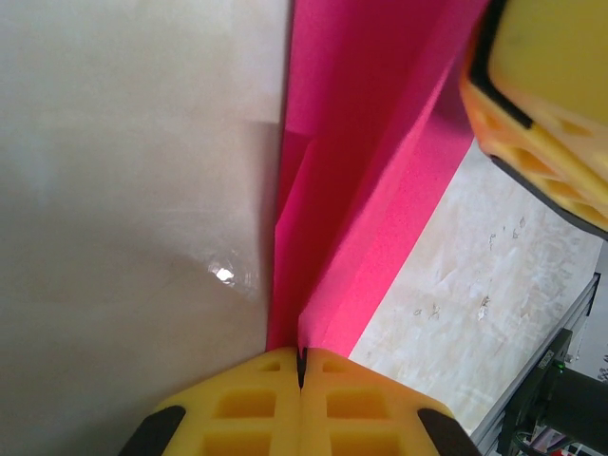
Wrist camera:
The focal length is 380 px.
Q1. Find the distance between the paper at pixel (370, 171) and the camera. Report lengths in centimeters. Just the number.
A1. 7.9

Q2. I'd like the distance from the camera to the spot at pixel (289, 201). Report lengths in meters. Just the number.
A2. 0.079

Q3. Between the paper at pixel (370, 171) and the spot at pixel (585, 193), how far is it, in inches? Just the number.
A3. 1.6

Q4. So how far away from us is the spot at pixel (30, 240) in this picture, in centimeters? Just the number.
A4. 5.0

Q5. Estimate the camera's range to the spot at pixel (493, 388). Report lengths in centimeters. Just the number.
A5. 26.1

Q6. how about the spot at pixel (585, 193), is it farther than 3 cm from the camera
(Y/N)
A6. Y

